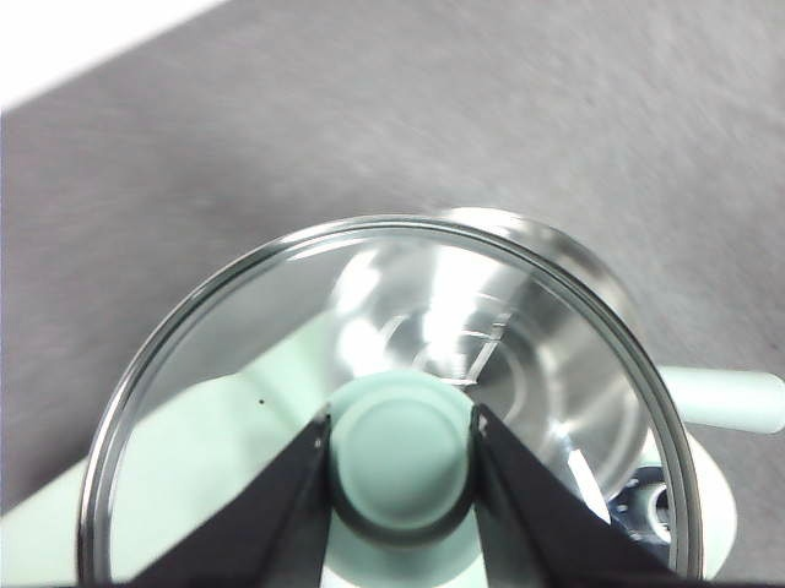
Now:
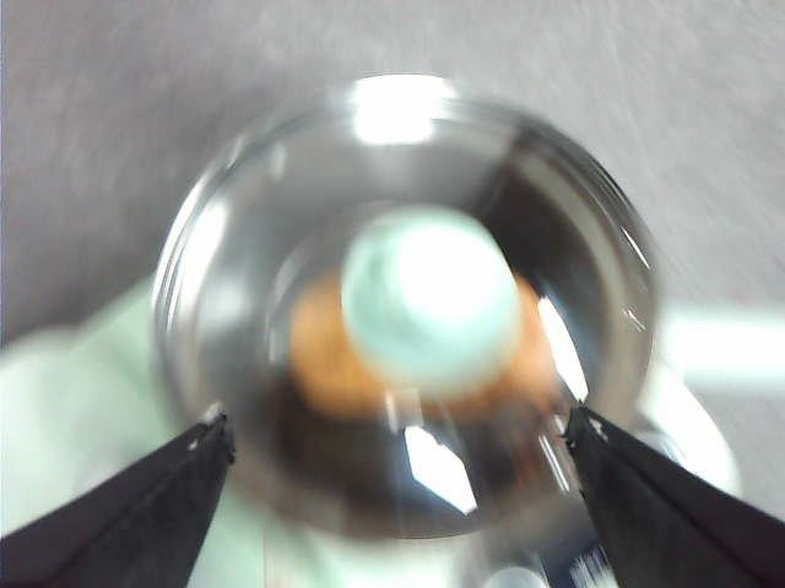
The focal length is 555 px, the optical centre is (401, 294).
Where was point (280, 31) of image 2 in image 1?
[370, 157]
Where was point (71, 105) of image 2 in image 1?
[215, 209]
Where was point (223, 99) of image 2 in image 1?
[327, 207]
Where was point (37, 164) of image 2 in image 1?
[188, 251]
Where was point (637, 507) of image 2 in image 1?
on the gripper
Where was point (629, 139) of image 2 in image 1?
[643, 242]
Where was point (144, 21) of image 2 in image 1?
[270, 149]
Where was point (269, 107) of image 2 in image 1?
[360, 212]
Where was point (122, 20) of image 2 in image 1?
[254, 147]
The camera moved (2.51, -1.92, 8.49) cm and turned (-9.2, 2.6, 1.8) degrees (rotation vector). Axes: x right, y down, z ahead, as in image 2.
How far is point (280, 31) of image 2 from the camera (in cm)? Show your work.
Match in image 1: (370, 157)
Lens distortion: small
Corrected for the turn = (370, 157) rotated by (9.2, -2.6, -1.8) degrees = (336, 58)
Parallax in x = 336 − 280 = 56 px
Pixels from centre = 336 − 401 = -65 px
Depth = (focal length × move right − pixels from centre × move ahead) ÷ parallax = (555 × 2.51 − (-65) × 8.49) ÷ 56 = (1393.05 − (-551.85)) ÷ 56 = 1944.9 ÷ 56 = 34.7 cm
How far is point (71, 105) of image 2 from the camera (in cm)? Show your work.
Match in image 1: (215, 209)
Lens distortion: small
Corrected for the turn = (215, 209) rotated by (9.2, -2.6, -1.8) degrees = (175, 119)
Parallax in x = 175 − 71 = 104 px
Pixels from centre = 175 − 401 = -226 px
Depth = (focal length × move right − pixels from centre × move ahead) ÷ parallax = (555 × 2.51 − (-226) × 8.49) ÷ 104 = (1393.05 − (-1918.74)) ÷ 104 = 3311.79 ÷ 104 = 31.8 cm
